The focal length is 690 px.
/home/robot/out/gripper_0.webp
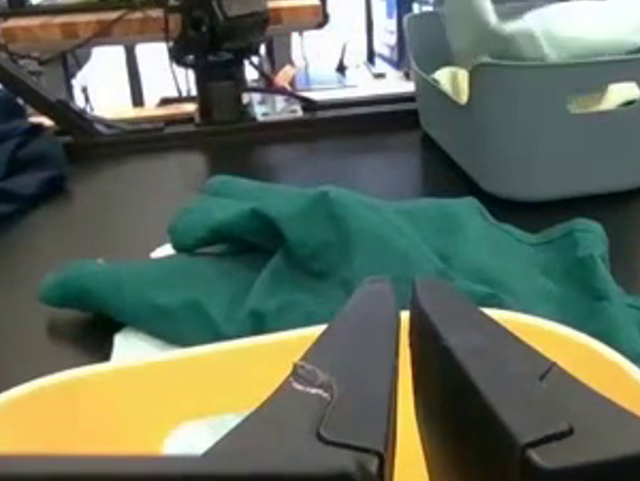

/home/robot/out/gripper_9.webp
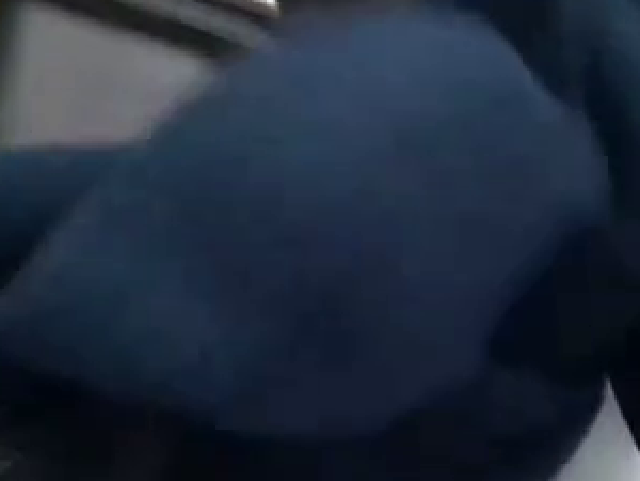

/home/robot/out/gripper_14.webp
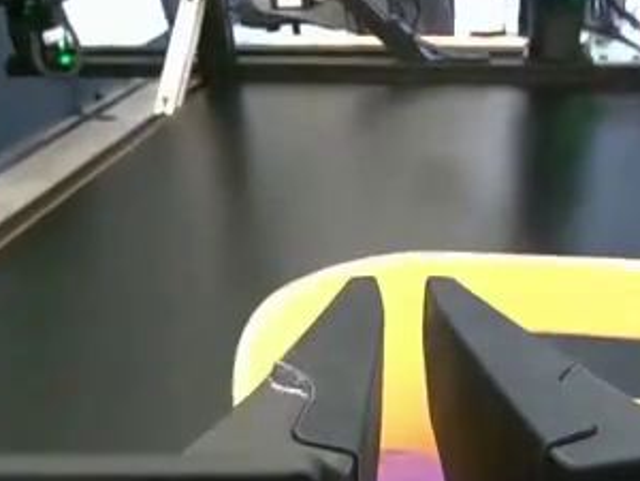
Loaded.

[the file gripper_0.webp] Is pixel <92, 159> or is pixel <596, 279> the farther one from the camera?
pixel <92, 159>
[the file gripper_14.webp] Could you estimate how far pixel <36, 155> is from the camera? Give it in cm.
about 294.4 cm
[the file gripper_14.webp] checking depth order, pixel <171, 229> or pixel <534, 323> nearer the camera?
pixel <534, 323>
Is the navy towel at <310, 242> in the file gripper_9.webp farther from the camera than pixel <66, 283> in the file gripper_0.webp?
no
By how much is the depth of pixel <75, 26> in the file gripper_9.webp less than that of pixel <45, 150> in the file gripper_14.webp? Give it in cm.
254.3 cm
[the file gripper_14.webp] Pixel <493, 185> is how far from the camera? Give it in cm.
about 49.3 cm
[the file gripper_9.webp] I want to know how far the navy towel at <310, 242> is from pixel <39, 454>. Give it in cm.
about 3.1 cm
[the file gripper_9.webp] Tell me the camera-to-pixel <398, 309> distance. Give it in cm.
about 7.4 cm
